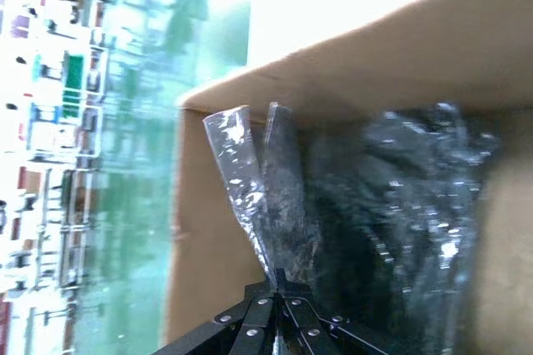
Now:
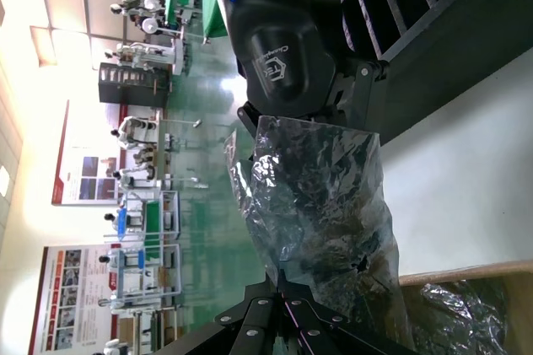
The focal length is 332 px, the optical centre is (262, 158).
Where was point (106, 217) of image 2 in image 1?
[17, 59]
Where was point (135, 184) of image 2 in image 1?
[56, 29]
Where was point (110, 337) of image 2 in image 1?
[16, 187]
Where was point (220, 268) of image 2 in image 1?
[142, 138]
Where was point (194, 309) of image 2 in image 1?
[110, 175]
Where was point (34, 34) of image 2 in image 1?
out of view
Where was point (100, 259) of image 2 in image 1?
[7, 105]
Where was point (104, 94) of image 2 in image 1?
out of view
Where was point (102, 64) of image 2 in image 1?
out of view
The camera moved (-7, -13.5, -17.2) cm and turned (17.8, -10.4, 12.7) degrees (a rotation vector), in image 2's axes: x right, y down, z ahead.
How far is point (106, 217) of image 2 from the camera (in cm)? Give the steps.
Match in image 1: (17, 59)
Lens distortion: small
Without the rotation = (17, 59) rotated by (-17.8, 10.4, -12.7) degrees = (100, 212)
Parallax in x = 100 - 106 = -6 px, too small to triangulate
Depth by eye ≈ 650.8 cm
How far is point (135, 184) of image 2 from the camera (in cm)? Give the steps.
Match in image 1: (56, 29)
Lens distortion: small
Without the rotation = (56, 29) rotated by (-17.8, 10.4, -12.7) degrees = (130, 179)
Parallax in x = 130 - 135 = -5 px, too small to triangulate
Depth by eye ≈ 668.5 cm
